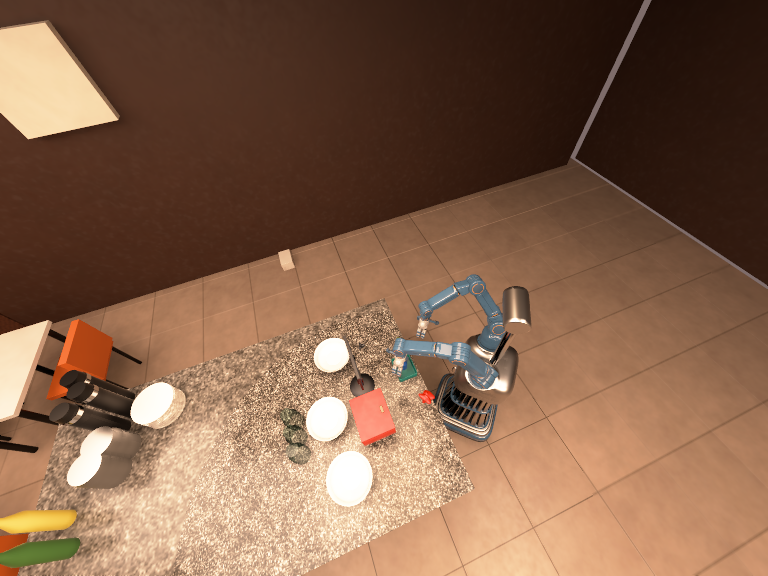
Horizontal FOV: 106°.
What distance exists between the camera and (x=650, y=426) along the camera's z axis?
255.2 cm

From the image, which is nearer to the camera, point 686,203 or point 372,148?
point 372,148

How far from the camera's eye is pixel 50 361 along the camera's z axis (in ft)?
10.89

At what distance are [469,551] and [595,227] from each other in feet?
13.20

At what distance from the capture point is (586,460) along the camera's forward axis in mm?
2436

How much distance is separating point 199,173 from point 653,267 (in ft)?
17.22

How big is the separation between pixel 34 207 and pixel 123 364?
1709mm

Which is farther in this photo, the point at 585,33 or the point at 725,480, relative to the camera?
the point at 585,33

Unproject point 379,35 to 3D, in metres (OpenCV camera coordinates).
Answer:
(-0.041, -2.291, 2.655)

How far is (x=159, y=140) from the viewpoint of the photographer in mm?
2645

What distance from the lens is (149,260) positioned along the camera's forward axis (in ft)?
11.39

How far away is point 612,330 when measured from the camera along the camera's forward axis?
3101mm

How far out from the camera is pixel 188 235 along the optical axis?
341.6cm

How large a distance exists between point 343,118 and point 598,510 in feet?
13.57

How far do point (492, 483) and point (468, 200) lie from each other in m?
3.66

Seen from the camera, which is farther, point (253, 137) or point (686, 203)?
point (686, 203)

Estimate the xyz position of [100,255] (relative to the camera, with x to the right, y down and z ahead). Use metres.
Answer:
(-3.120, -0.358, 3.220)

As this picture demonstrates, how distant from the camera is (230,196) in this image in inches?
128.11

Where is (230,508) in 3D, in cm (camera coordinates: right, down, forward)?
(-86.2, 123.8, 164.3)

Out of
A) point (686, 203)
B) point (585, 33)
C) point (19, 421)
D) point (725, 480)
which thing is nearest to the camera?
point (725, 480)

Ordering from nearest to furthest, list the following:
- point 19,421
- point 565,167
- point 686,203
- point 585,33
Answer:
point 19,421
point 585,33
point 686,203
point 565,167

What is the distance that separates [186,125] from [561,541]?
14.965 ft

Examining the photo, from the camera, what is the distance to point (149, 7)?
2.06 metres
